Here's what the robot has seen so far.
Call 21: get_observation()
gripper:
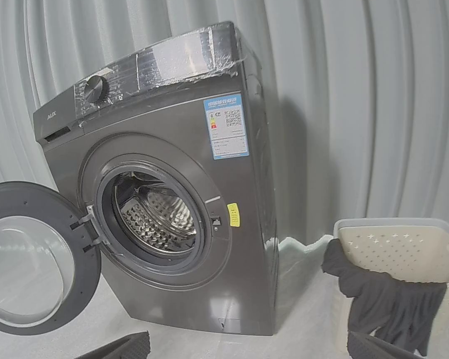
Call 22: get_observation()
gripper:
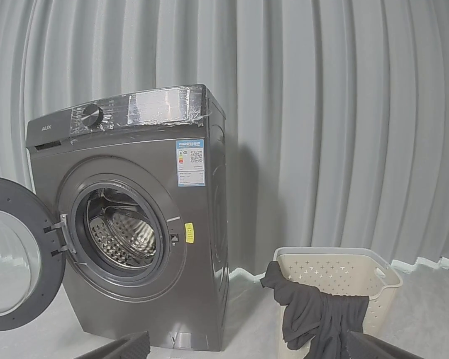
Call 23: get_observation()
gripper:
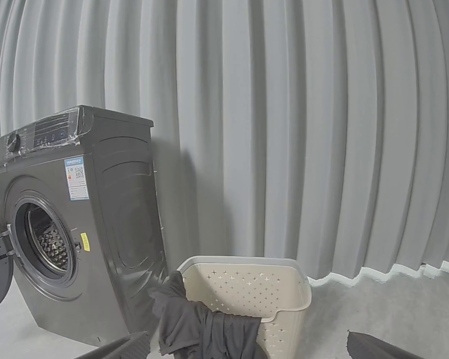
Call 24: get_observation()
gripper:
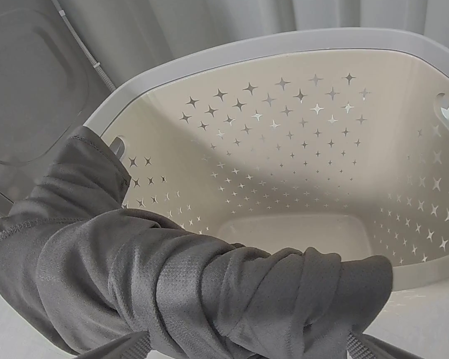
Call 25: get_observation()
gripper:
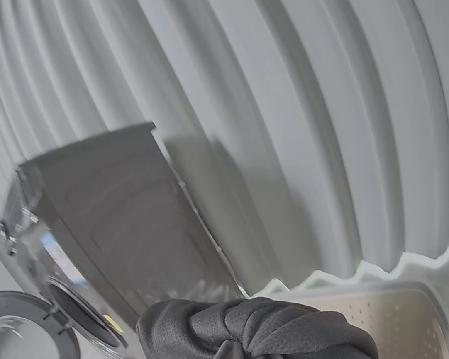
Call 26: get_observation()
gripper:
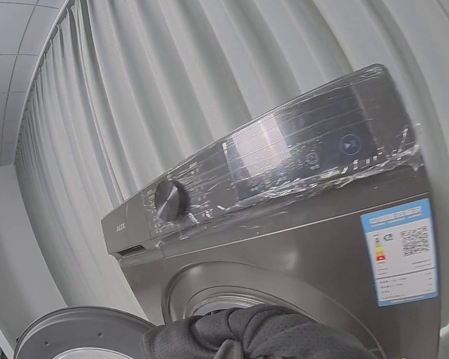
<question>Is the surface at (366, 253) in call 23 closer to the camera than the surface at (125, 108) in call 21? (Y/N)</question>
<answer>N</answer>
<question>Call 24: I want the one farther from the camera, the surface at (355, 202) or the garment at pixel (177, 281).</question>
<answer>The surface at (355, 202)</answer>
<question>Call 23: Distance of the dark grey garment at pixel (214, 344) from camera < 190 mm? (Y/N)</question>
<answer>N</answer>
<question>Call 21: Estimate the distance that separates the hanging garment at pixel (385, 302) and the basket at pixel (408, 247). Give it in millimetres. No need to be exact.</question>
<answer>339 mm</answer>
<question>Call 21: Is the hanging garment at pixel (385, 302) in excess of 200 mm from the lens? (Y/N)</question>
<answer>Y</answer>
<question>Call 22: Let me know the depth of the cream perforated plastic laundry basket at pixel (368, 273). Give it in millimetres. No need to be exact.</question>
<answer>632 mm</answer>
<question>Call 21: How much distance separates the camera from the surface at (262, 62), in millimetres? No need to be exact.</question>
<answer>833 mm</answer>
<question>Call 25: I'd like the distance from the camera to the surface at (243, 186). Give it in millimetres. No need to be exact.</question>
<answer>758 mm</answer>
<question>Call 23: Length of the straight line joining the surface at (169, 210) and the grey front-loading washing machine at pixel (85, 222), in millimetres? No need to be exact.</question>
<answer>554 mm</answer>
